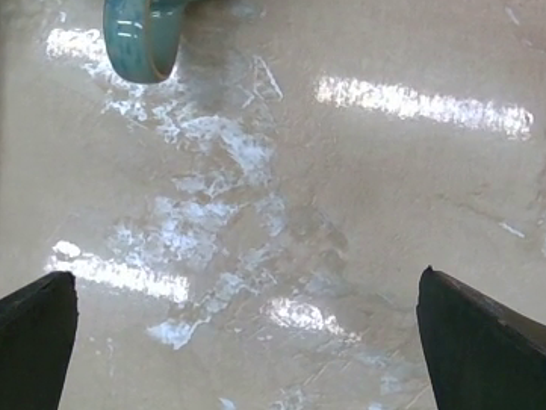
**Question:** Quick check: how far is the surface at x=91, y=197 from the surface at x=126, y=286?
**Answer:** 51mm.

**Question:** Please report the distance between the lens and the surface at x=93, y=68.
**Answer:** 305mm.

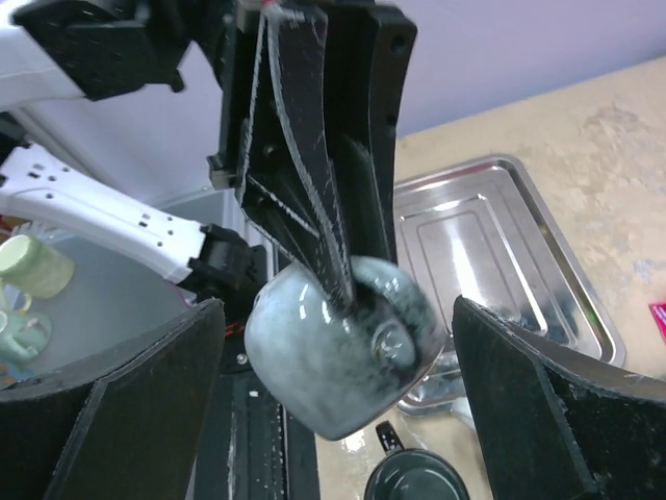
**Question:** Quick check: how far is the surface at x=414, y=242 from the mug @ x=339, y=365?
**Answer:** 416mm.

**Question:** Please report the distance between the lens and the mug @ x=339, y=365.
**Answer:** 188mm.

